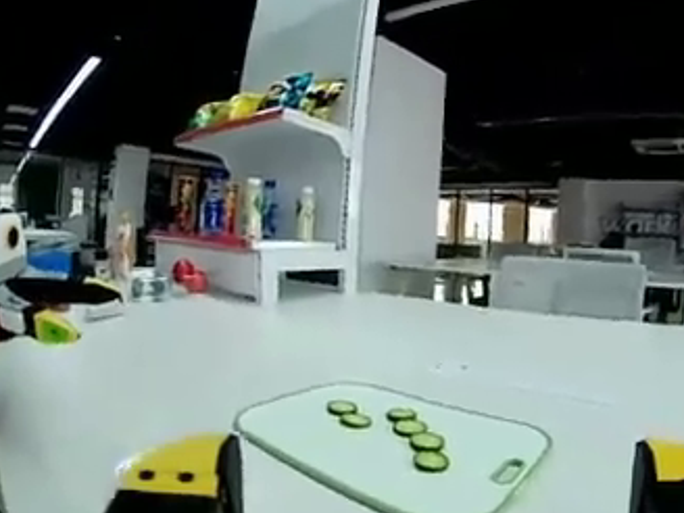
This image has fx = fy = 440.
(1) Give an estimate of the distance between the spot at (582,71) and the spot at (376,270).
A) 20.7ft
B) 4.5ft
C) 9.7ft
D) 2.1ft
Solution: C
(2) Give an estimate of the distance between the spot at (315,26) and the spot at (238,307).
A) 2.1ft
B) 3.7ft
C) 1.2ft
D) 0.7ft
Solution: B
(3) Give an estimate of the distance between the spot at (265,55) and the spot at (593,315).
A) 5.4ft
B) 3.2ft
Solution: A
(4) Would the spot at (265,55) be more than 2.4ft from the camera in this shot?
A) No
B) Yes
Solution: B
